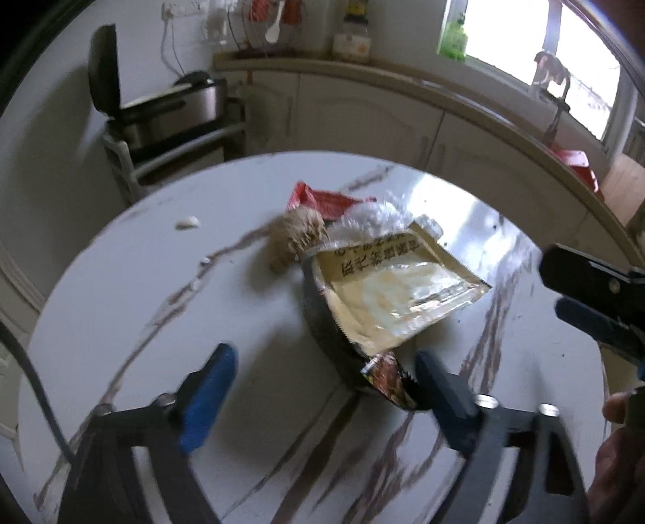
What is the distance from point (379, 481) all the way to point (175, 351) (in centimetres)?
15.2

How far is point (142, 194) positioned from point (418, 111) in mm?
764

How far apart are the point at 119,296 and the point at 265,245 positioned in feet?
0.440

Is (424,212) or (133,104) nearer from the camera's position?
(424,212)

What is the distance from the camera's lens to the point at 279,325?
0.562 feet

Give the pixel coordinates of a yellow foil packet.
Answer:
[399,298]

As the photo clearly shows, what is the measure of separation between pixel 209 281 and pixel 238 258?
1.22 inches

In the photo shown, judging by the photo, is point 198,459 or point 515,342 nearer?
point 198,459

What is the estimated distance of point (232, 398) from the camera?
0.137m

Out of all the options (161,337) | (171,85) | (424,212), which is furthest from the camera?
(171,85)

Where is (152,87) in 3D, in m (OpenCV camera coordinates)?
(-0.603, -0.672, 0.578)

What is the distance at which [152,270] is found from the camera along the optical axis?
18.3 centimetres

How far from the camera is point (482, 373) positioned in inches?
6.40

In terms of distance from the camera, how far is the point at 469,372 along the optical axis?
6.42 inches

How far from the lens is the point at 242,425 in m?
0.128

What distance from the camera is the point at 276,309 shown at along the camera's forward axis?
0.178m

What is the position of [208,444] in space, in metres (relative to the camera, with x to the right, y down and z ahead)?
(-0.066, 0.097, 0.116)

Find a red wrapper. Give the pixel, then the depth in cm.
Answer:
(323,199), 22.5 cm

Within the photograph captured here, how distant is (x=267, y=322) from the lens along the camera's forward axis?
0.561ft

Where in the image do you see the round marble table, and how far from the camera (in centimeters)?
(121,322), 15.0 centimeters
